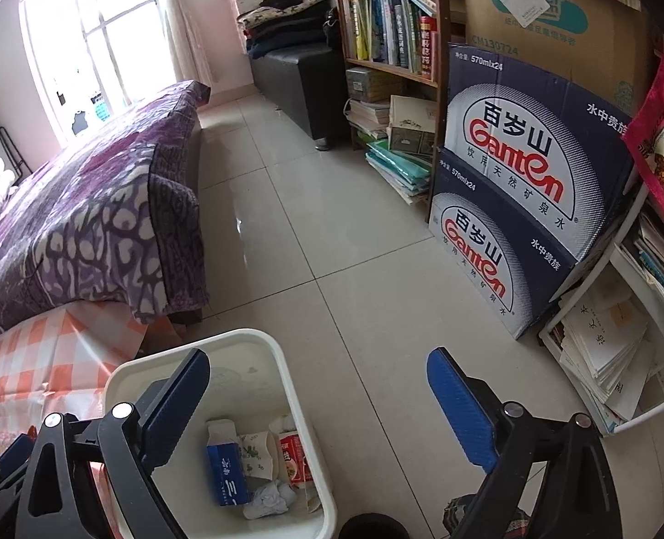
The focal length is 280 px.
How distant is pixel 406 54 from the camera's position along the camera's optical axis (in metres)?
0.544

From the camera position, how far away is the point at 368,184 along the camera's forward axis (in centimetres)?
86.1

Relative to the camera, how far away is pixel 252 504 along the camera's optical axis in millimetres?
305

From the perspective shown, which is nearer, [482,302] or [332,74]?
[482,302]

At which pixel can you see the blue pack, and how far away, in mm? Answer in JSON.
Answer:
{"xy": [225, 472], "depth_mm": 320}

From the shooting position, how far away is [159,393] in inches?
2.85

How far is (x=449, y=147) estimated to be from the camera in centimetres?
50.9

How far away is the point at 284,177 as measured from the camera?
940 millimetres

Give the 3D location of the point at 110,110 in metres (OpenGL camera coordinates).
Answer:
(-1.825, 1.353, -1.521)

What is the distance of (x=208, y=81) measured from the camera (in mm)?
1625

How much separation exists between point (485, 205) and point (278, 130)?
1.110 metres

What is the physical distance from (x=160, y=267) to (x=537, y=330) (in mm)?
742

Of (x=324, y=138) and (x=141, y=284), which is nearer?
(x=141, y=284)

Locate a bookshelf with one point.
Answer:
(389, 27)

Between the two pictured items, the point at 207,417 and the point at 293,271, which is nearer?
the point at 207,417

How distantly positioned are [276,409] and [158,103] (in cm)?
109.9

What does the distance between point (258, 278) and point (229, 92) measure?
1.960 m

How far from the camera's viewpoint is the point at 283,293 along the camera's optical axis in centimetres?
62.1

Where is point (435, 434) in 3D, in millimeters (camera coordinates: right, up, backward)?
(180, -281, -400)
